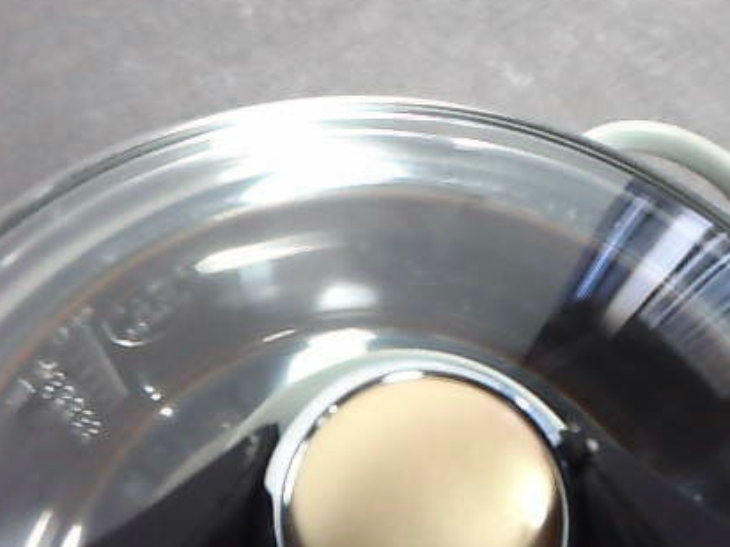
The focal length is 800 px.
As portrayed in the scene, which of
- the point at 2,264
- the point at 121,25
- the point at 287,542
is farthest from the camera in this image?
the point at 121,25

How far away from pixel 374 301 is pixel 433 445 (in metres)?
0.10

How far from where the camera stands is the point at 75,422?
0.658 feet

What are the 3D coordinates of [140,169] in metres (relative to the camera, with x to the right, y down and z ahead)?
(-0.051, -0.024, 0.190)

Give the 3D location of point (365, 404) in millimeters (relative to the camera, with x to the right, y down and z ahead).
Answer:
(0, 18, 109)

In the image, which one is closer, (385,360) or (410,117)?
(385,360)

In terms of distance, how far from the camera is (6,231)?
18.8cm

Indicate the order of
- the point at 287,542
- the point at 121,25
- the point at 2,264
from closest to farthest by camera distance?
the point at 287,542, the point at 2,264, the point at 121,25

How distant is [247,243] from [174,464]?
2.39 inches

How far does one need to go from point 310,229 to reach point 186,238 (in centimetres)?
2.9

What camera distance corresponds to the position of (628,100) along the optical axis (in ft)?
1.32

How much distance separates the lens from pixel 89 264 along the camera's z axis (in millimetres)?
192

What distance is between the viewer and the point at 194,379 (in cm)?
20.8

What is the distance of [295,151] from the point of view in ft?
0.63

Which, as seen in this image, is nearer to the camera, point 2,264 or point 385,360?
point 385,360

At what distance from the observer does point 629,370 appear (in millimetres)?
197

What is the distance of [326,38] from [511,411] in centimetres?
33.6

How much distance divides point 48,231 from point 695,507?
15.0 centimetres

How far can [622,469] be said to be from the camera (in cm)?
10.8

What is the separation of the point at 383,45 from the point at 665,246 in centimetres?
25.9

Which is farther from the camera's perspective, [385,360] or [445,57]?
[445,57]

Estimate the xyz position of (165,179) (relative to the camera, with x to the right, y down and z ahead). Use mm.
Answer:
(-46, -22, 191)

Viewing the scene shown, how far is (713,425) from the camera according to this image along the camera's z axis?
0.625ft
